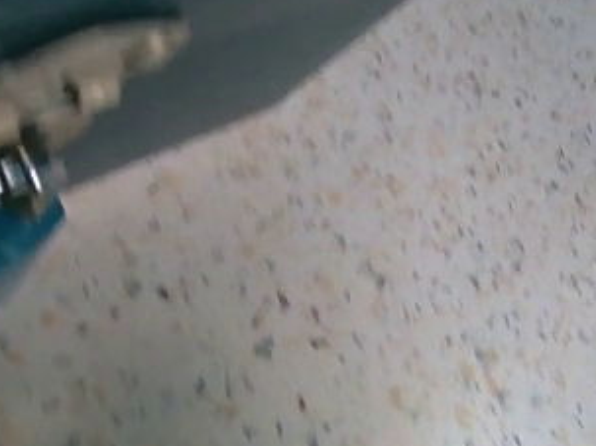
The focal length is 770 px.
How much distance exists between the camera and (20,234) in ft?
0.30

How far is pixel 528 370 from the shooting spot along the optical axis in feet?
0.57

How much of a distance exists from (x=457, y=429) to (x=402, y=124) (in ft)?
0.22

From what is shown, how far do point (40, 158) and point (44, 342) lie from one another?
0.148 ft

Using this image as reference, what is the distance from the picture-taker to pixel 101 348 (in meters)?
0.12

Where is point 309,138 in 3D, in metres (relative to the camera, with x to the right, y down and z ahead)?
(0.002, -0.017, 0.158)

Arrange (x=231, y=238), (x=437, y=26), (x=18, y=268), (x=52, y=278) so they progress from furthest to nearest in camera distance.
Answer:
(x=437, y=26) → (x=231, y=238) → (x=52, y=278) → (x=18, y=268)

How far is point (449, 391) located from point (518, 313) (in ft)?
0.10

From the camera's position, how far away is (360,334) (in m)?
0.15

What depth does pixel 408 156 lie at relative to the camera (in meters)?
0.17

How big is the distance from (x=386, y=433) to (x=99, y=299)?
0.198 ft

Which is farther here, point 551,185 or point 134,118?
point 551,185

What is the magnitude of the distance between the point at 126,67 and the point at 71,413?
0.221 feet

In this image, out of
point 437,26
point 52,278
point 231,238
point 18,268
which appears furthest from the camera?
point 437,26

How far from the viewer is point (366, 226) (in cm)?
16.0

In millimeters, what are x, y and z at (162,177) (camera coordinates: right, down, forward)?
(-24, -8, 135)

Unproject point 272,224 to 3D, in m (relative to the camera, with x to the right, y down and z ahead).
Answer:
(-0.005, 0.000, 0.146)

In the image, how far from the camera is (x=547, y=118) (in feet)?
0.68

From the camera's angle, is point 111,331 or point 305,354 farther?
point 305,354

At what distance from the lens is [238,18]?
0.07 metres

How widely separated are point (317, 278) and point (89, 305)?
46 millimetres

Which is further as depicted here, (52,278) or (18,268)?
(52,278)

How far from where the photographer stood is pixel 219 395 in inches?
5.06
